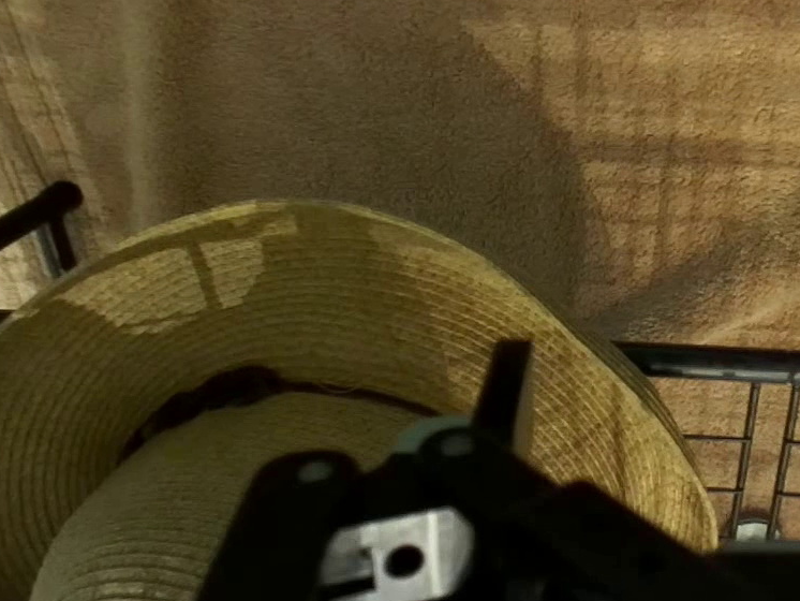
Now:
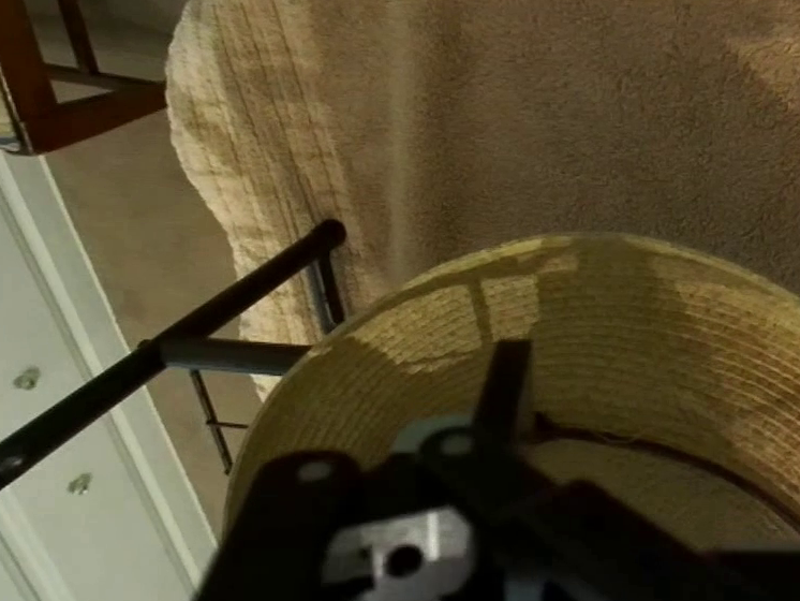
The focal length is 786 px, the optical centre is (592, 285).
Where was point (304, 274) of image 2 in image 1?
[34, 238]
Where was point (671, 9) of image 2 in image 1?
out of view
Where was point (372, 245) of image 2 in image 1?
[113, 208]
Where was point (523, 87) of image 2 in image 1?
[267, 54]
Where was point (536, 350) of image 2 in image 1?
[263, 310]
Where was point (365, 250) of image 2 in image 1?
[104, 214]
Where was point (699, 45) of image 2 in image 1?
[437, 24]
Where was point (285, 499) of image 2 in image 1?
on the gripper
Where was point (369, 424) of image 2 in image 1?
[92, 387]
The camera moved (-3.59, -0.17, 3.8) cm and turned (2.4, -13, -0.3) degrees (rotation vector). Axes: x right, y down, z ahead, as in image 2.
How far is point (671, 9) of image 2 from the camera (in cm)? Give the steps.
In image 1: out of view, so can't triangulate
Depth by eye ≈ 36.8 cm
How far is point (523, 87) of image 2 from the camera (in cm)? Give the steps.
In image 1: (267, 54)
Lens distortion: small
Without the rotation = (267, 54) rotated by (-2.4, 13, 0.3) degrees = (464, 102)
Disparity in x = 464 - 523 = -59 px
Pixels from centre = 464 - 592 = -128 px
Depth = (focal length * move right - pixels from centre * move ahead) / disparity = (786 * (-3.59) - (-128) * 3.8) / (-59) = (-2821.74 - (-486.4)) / (-59) = -2335.34 / (-59) = 39.6 cm
